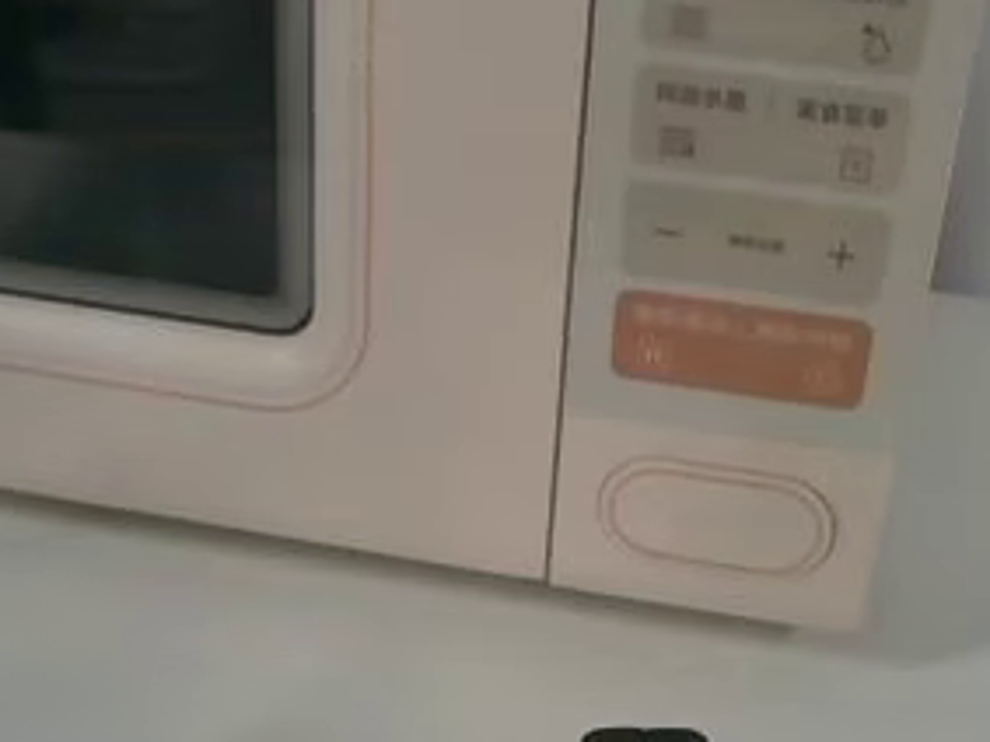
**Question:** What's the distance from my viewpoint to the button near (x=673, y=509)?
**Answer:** 33.6 cm or so.

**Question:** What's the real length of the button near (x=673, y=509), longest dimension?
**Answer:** About 5.6 cm, I think.

